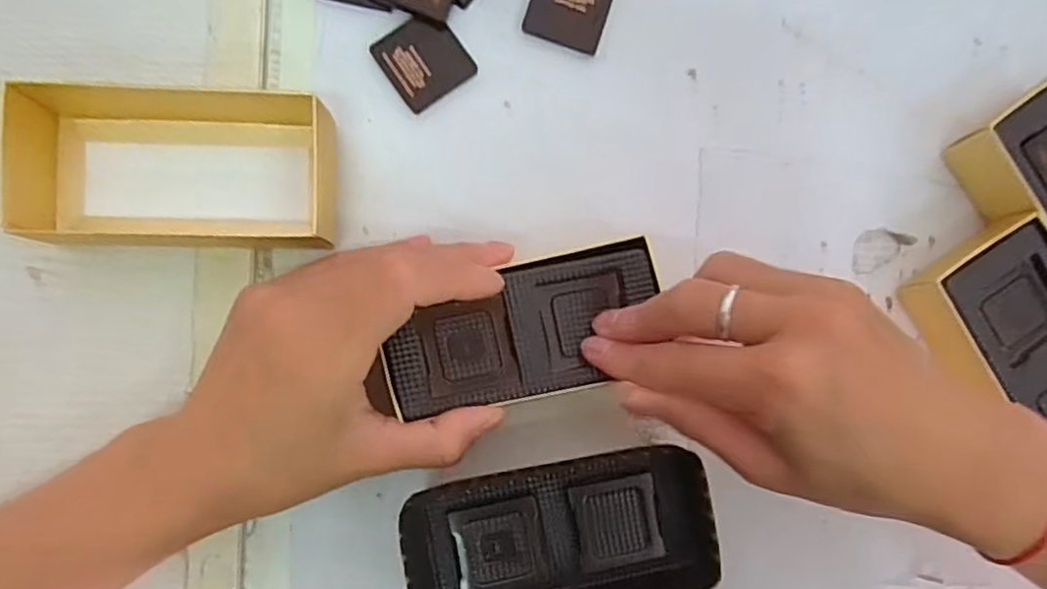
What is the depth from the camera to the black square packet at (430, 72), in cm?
28.8
